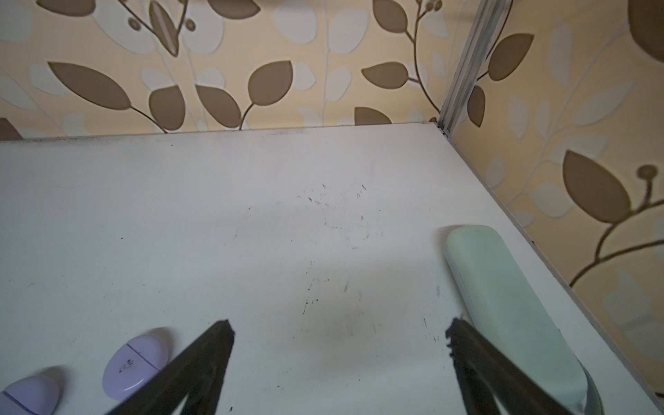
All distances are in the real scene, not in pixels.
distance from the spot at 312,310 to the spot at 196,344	21 cm
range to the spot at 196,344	8 cm
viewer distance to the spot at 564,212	37 cm
